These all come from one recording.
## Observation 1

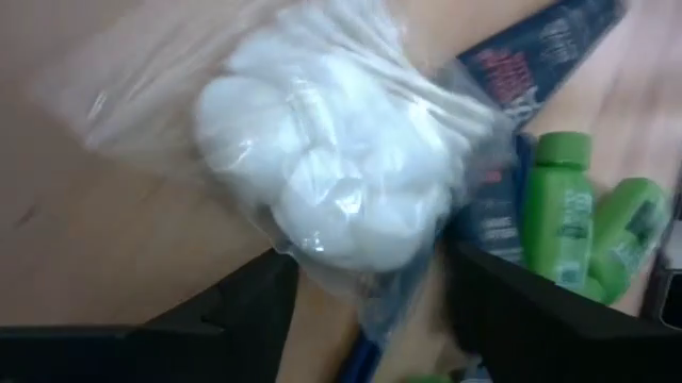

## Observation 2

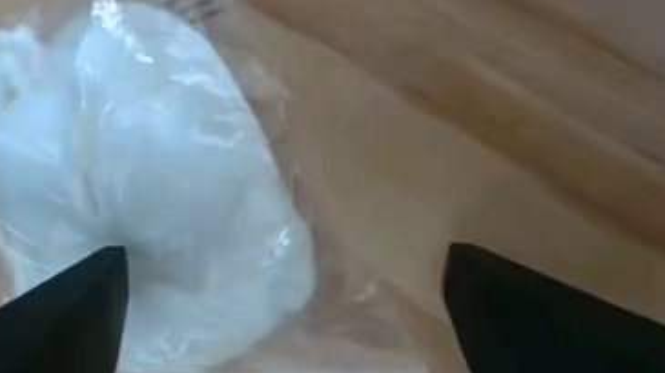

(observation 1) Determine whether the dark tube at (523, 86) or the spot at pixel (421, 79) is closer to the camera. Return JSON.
{"value": "spot at pixel (421, 79)"}
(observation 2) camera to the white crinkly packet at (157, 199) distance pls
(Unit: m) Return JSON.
{"value_m": 0.119}
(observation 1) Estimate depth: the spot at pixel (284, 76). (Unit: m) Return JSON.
{"value_m": 0.092}
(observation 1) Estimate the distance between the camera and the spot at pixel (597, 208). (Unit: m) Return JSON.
{"value_m": 0.199}
